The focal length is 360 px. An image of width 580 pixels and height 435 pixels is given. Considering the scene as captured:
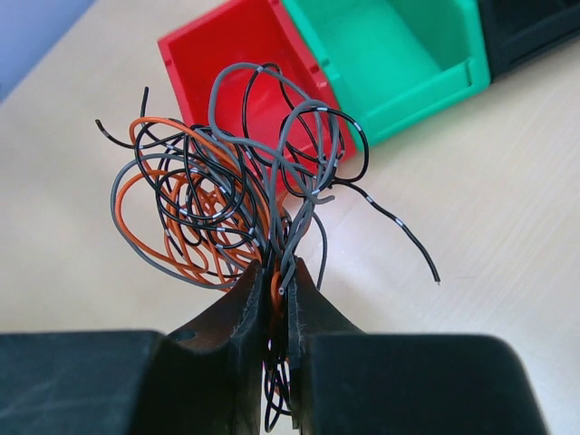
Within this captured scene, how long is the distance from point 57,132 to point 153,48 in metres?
0.17

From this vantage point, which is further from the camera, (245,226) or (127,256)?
(127,256)

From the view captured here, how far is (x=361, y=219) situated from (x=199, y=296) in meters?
0.17

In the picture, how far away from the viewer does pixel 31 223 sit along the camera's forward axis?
425 mm

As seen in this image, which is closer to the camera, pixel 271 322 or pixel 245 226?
pixel 271 322

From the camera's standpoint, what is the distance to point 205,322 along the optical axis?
0.08 meters

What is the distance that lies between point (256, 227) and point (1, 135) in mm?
539

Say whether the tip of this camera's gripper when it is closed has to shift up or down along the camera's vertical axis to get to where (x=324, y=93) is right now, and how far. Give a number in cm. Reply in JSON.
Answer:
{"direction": "up", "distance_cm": 11.7}

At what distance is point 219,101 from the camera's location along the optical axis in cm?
39.7

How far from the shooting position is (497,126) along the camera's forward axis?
1.008 feet

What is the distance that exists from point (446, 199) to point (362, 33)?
19.8cm

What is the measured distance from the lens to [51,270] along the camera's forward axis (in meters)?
0.40

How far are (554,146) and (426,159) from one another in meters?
0.10

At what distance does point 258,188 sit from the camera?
141 mm

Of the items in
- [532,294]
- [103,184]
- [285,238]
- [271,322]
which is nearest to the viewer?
[271,322]

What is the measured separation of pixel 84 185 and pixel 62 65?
0.21 m

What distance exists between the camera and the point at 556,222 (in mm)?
273

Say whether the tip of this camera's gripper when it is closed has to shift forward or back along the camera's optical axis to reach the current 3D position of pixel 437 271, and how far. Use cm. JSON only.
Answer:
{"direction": "forward", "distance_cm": 13.7}

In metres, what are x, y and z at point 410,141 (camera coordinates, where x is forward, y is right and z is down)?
(0.325, 0.108, -0.071)

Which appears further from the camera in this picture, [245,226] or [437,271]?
[437,271]

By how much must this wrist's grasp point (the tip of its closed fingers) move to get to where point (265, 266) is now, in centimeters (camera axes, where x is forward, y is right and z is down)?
(-2.0, -0.4, -0.2)

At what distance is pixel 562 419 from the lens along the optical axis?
23.7 centimetres

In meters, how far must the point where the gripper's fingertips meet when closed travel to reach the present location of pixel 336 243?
0.17

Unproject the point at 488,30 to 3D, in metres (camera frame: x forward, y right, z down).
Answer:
(0.268, 0.149, -0.144)

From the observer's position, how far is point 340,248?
31.3 centimetres

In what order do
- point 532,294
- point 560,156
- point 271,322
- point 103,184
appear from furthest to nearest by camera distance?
point 103,184 → point 560,156 → point 532,294 → point 271,322

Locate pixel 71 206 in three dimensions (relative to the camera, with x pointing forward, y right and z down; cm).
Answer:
(41.6, -25.8, -1.6)
